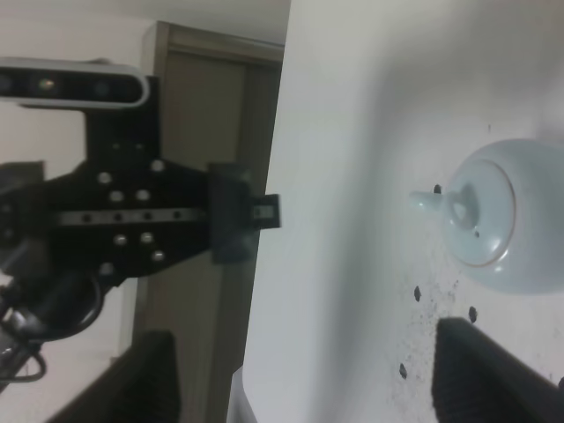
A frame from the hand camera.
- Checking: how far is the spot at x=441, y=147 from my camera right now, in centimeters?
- 41.3 cm
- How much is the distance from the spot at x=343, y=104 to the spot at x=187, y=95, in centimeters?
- 97.2 cm
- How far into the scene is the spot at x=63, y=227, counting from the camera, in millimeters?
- 305 mm
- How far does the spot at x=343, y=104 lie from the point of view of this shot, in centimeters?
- 60.2 cm
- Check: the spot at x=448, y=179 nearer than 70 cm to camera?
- Yep
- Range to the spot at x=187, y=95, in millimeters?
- 1491 mm
